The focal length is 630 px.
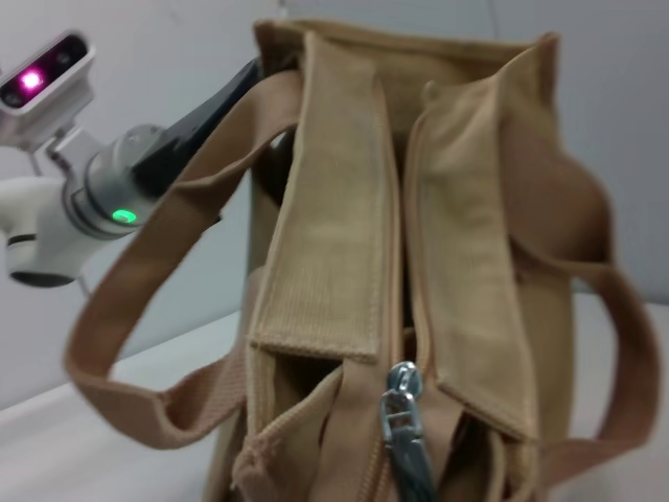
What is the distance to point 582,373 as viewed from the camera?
519 millimetres

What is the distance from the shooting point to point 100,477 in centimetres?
57.3

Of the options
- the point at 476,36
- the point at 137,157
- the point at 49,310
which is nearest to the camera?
the point at 137,157

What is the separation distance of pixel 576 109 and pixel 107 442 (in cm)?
56.3

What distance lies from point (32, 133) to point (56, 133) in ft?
0.057

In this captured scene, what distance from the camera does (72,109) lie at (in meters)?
0.395

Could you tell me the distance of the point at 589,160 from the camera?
615mm

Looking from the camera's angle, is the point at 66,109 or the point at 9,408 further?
the point at 9,408

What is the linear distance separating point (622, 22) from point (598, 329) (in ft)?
0.881

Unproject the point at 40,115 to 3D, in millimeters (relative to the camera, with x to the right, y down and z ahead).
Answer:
(-176, -80, 374)

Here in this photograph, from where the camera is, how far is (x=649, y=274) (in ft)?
1.988

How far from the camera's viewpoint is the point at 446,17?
701 mm

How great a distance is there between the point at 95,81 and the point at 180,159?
55.6 centimetres

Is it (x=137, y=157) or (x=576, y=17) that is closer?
(x=137, y=157)

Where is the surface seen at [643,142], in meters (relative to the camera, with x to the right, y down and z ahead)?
(0.266, -0.097, 0.563)

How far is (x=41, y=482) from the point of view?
1.940 feet

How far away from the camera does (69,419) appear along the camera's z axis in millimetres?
716

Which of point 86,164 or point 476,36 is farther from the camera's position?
point 476,36

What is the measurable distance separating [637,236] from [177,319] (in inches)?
23.95

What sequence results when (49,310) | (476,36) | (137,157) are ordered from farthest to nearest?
(49,310)
(476,36)
(137,157)

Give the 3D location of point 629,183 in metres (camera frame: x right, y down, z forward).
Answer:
(0.266, -0.064, 0.590)

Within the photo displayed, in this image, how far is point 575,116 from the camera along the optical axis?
612 millimetres
